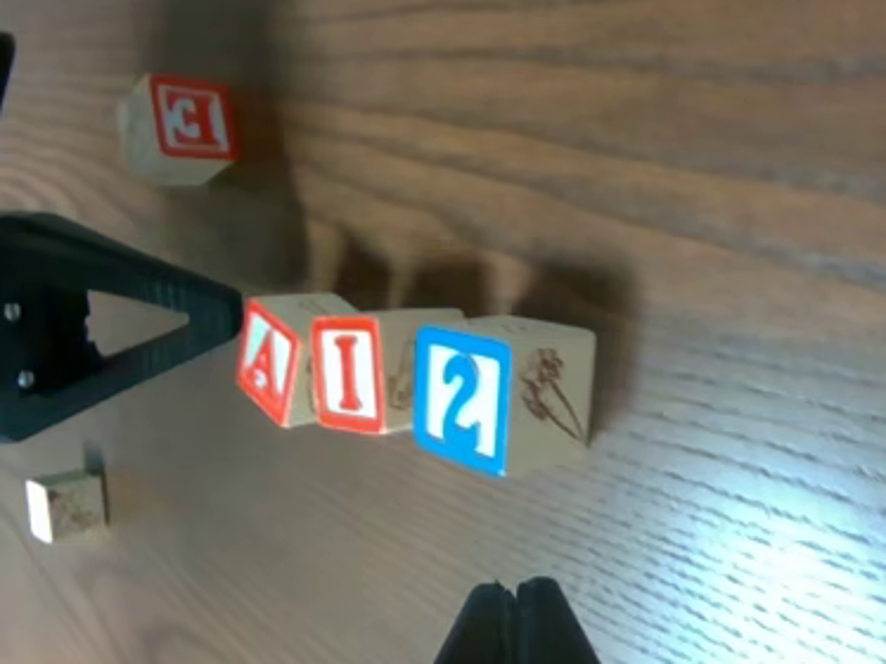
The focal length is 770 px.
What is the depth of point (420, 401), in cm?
17.9
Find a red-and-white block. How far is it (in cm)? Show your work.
Pixel: (176, 131)
Edge pixels: (119, 129), (233, 129)
Apparent size = 233 - 119 = 114 px
Real size ~ 4.0 cm
Distance from the camera = focal length * real size / apparent size = 770 * 4.0 / 114 = 27.0 cm
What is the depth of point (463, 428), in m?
0.17
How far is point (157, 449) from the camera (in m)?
0.36
